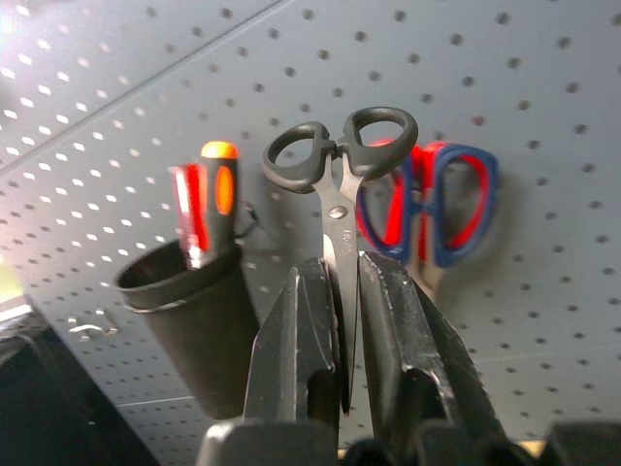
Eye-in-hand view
Input: What's the spatial distance between point (367, 242) and the small black-handled scissors at (341, 154)? Reply in plain English.
Output: Around 14.1 cm.
Input: Now determine: point (367, 242) or the small black-handled scissors at (341, 154), which is farther from the camera? Reply in plain English.
Output: Point (367, 242) is the more distant one.
Input: So how far is point (175, 15) from point (173, 434)? Reply in plain English.
Output: Straight line: 44.6 cm.
Input: the depth at point (175, 15)? Reply in plain English.
Output: Maybe 24.8 cm.
Input: Which one is closer to the lens, point (311, 271) or point (173, 434), in this image? Reply in plain English.
Output: Looks like point (311, 271).
